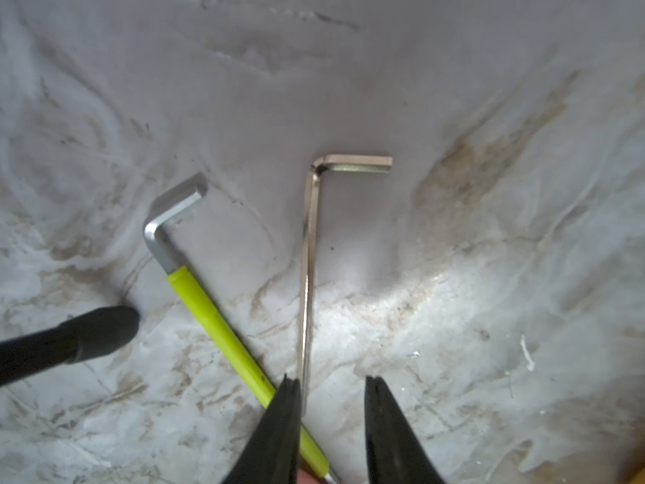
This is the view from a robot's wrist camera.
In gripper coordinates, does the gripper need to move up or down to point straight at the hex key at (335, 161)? up
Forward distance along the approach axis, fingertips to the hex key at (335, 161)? roughly 3.4 cm
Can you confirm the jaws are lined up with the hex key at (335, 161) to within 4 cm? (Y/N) N
